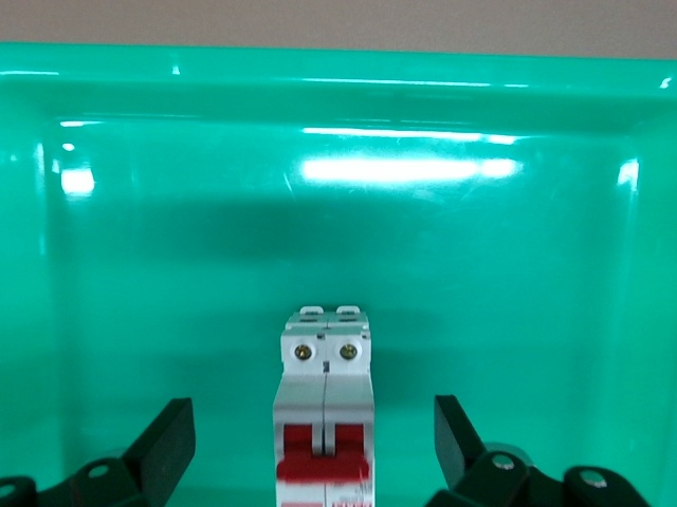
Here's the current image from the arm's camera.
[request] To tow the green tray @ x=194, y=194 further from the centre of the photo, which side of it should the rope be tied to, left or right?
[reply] Left.
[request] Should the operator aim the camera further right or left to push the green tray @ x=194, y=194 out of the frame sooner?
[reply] Right.
